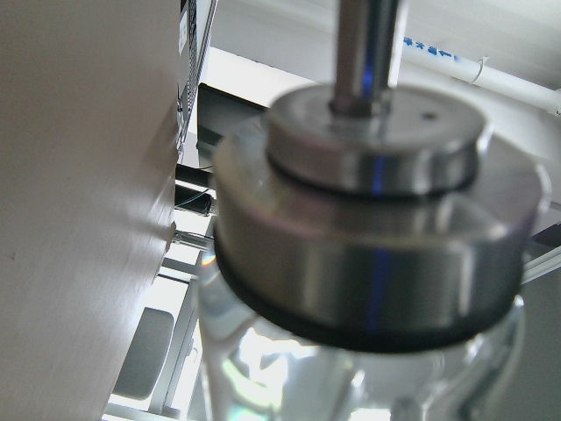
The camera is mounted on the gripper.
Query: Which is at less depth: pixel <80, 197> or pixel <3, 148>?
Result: Pixel <3, 148>.
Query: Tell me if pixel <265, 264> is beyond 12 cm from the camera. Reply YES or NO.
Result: YES.
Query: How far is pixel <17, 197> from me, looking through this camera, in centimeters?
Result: 31.9 cm.
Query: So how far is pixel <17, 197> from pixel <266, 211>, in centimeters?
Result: 19.9 cm.
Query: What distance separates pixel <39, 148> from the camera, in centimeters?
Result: 33.0 cm.
